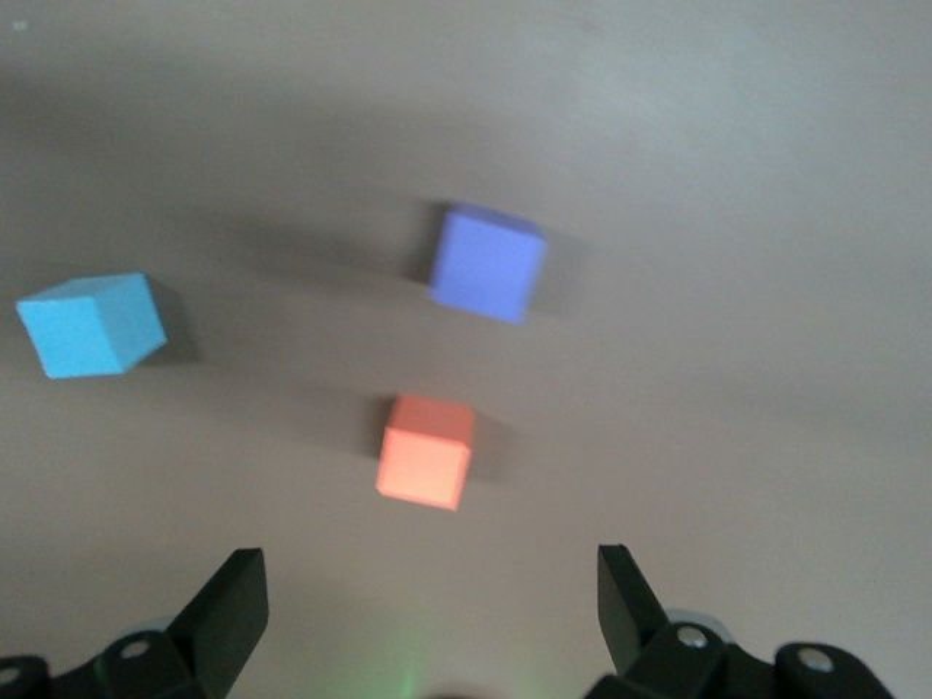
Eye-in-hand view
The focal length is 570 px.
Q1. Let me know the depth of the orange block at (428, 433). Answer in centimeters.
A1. I'd say 43.1 cm.

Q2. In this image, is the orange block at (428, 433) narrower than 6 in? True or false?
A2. True.

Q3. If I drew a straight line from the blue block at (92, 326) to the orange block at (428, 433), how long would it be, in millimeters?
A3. Just about 253 mm.

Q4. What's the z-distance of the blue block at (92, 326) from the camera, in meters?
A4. Somewhere near 0.398 m.

